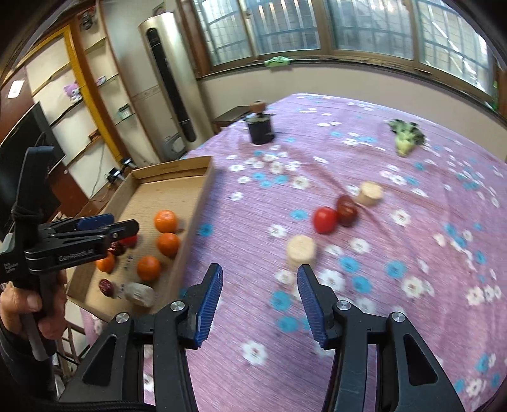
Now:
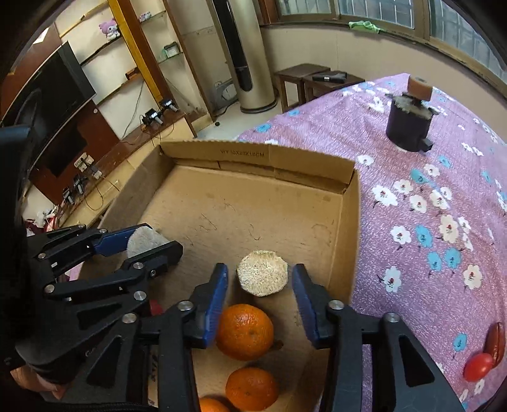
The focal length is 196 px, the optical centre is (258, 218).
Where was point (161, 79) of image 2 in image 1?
[119, 139]
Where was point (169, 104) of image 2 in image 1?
[128, 162]
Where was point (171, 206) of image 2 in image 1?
[140, 199]
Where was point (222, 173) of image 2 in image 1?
[163, 181]
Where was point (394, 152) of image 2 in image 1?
[251, 148]
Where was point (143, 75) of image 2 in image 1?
[103, 136]
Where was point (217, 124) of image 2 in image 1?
hidden
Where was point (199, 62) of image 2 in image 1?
[149, 121]
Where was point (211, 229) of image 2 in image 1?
[157, 200]
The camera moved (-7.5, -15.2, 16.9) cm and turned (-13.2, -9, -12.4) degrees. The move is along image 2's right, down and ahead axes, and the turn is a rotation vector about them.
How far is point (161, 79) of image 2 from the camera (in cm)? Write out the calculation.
Match in image 1: (119, 139)
Lens distortion: too large to triangulate
Depth by eye ≈ 122.3 cm
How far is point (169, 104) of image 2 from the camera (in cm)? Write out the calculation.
Match in image 1: (128, 162)
Lens distortion: too large to triangulate
Depth by eye ≈ 133.3 cm
